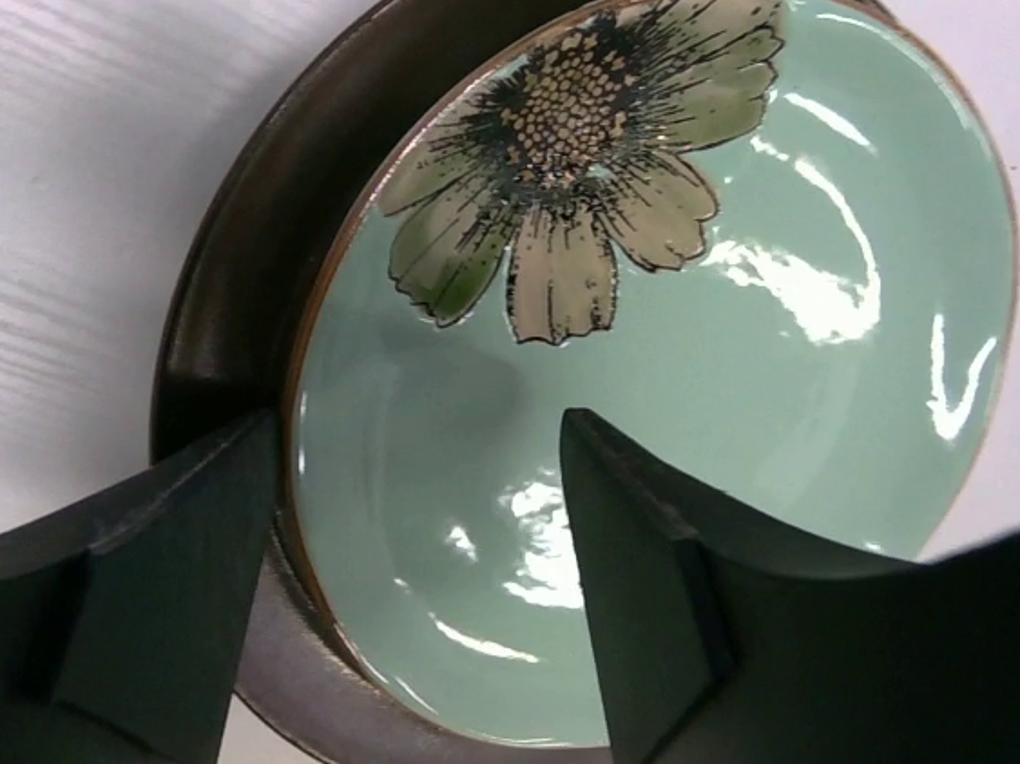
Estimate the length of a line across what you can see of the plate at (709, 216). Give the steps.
Real span ≈ 17.9 cm
Opposite edges: (305, 548), (986, 134)
Apparent span = √((986 − 305)² + (548 − 134)²) = 797 px
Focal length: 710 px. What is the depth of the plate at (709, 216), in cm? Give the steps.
Distance = focal length × real span / apparent span = 710 × 17.9 / 797 = 15.9 cm
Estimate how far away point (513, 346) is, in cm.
15.5
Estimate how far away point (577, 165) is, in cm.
14.5
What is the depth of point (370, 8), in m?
0.149
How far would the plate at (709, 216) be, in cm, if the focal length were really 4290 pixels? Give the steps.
Distance = focal length × real span / apparent span = 4290 × 17.9 / 797 = 96.4 cm
